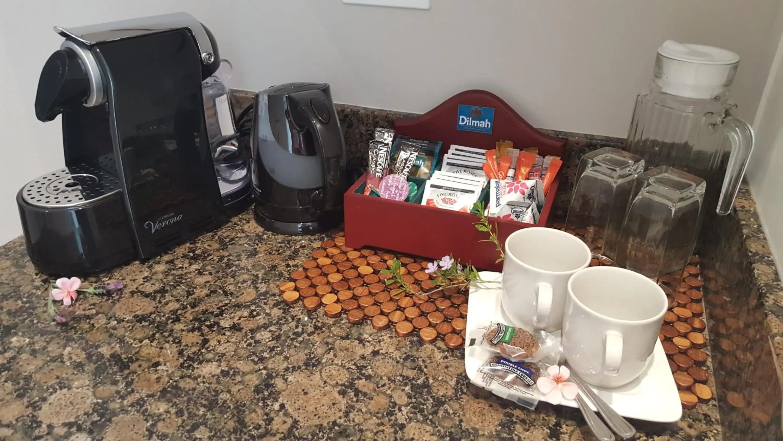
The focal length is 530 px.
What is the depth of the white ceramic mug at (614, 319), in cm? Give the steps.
Edge pixels: (614, 266), (614, 388)
True span: about 12.8 cm
Apparent span = 388 - 266 = 122 px
Distance from the camera = focal length * true span / apparent span = 530 * 12.8 / 122 = 55.6 cm
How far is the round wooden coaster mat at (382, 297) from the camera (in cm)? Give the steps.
Edge pixels: (280, 284), (463, 342)
True span: about 27.2 cm
Apparent span = sqrt((463 - 280)^2 + (342 - 284)^2) = 192 px
Distance from the camera = focal length * true span / apparent span = 530 * 27.2 / 192 = 75.1 cm
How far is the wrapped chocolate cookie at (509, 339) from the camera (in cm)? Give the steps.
Edge pixels: (474, 338), (559, 355)
True span: about 10.0 cm
Apparent span = sqrt((559 - 474)^2 + (355 - 338)^2) = 87 px
Distance from the camera = focal length * true span / apparent span = 530 * 10.0 / 87 = 60.9 cm
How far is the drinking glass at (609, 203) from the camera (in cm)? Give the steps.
Edge pixels: (624, 150), (591, 249)
True span: about 15.4 cm
Apparent span = sqrt((624 - 591)^2 + (249 - 150)^2) = 104 px
Distance from the camera = focal length * true span / apparent span = 530 * 15.4 / 104 = 78.5 cm
